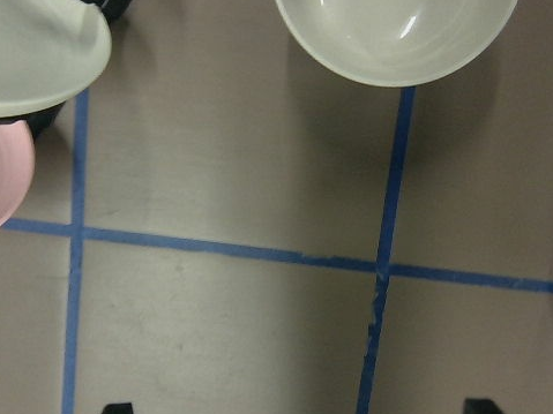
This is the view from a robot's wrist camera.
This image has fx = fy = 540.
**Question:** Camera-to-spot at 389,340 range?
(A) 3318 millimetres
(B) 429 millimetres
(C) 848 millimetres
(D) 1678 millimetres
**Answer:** B

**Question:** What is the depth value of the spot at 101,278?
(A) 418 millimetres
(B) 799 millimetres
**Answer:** A

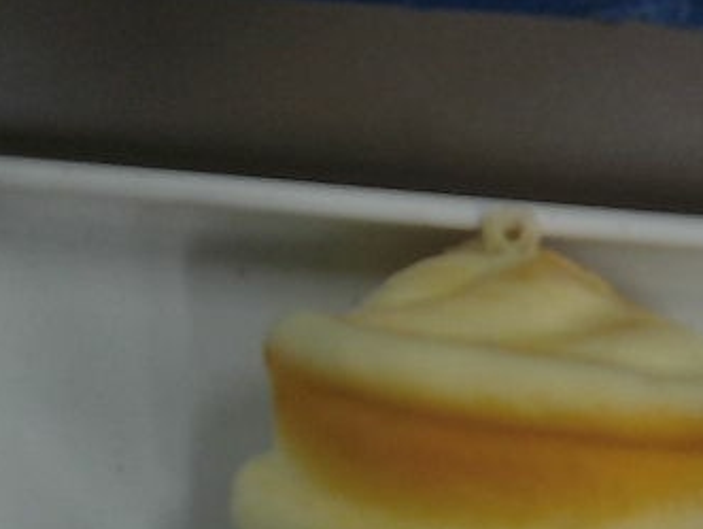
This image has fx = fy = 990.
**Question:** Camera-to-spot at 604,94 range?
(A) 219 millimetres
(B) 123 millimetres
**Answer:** B

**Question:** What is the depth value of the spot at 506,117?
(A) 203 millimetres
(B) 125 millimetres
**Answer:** B

